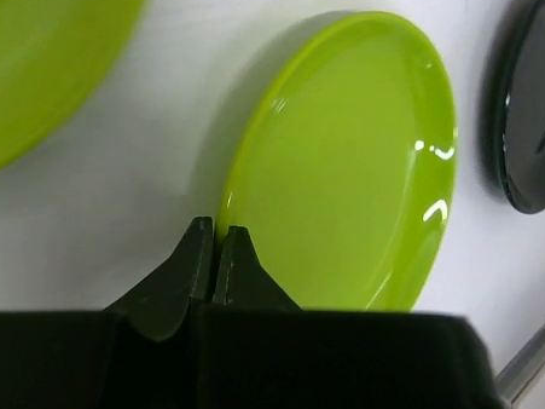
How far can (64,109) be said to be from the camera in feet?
0.38

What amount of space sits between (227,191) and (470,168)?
18.3 centimetres

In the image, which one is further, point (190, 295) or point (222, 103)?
point (222, 103)

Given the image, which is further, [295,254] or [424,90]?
[424,90]

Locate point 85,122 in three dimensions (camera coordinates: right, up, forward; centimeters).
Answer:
(-5.2, 2.3, 12.7)

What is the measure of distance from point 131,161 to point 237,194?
0.04m

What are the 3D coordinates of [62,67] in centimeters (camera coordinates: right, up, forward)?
(-5.2, 3.4, 11.1)

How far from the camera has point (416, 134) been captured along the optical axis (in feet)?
0.75

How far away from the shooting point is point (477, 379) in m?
0.03

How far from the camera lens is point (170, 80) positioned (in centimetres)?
14.1

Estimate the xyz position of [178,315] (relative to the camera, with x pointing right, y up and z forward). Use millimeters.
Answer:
(-16, -18, 78)

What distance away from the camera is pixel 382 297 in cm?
24.1

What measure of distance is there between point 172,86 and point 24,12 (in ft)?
0.15

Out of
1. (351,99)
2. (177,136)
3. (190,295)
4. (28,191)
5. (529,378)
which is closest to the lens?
(190,295)

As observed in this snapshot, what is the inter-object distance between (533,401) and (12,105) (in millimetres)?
502

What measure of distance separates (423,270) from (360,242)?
45mm

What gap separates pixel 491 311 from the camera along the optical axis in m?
0.36

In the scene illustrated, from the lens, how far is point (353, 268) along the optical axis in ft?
0.73

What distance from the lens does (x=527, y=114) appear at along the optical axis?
0.31m

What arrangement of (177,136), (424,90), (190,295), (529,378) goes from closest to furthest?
(190,295)
(177,136)
(424,90)
(529,378)

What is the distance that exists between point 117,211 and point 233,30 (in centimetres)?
6.9

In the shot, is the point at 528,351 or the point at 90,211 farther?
the point at 528,351

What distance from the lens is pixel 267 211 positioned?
0.18 meters
